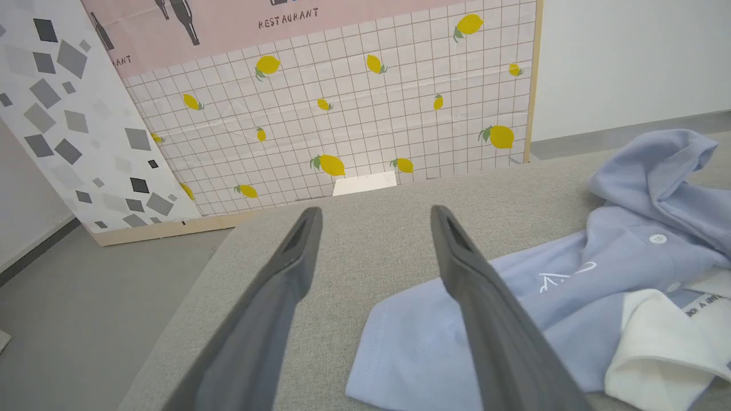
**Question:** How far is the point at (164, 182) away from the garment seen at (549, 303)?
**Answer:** approximately 48.1 inches

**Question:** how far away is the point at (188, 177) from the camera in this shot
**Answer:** approximately 40.3 inches

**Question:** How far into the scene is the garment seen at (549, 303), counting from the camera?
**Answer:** approximately 8.5 inches

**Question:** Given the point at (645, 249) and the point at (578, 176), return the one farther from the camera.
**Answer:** the point at (578, 176)

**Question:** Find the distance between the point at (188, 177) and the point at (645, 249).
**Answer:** approximately 47.4 inches

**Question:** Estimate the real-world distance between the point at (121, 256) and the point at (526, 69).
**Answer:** approximately 66.9 inches

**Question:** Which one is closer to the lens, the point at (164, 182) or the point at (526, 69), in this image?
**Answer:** the point at (526, 69)

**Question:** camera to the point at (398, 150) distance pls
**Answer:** approximately 38.1 inches

